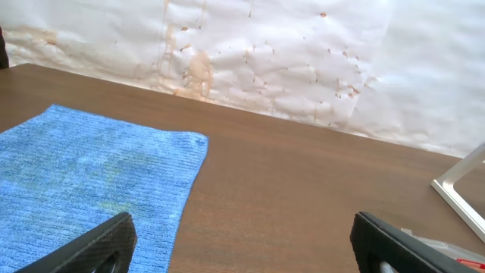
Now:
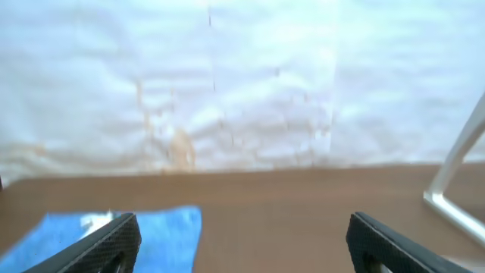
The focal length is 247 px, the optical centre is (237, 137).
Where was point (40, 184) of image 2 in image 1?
[49, 75]
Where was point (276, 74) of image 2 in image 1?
[323, 16]
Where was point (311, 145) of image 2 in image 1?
[333, 104]
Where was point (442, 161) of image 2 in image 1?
[463, 156]
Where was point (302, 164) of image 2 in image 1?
[318, 122]
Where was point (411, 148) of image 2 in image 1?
[434, 134]
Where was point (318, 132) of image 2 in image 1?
[346, 92]
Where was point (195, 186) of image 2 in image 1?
[206, 116]
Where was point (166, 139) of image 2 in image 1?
[185, 60]
